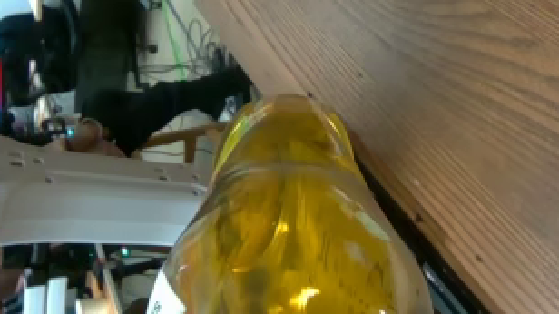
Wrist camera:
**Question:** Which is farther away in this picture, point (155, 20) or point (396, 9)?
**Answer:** point (155, 20)

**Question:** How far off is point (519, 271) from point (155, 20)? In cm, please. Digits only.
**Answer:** 364.6

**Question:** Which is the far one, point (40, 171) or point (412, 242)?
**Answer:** point (412, 242)

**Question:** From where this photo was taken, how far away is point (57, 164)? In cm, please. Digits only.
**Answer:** 41.4

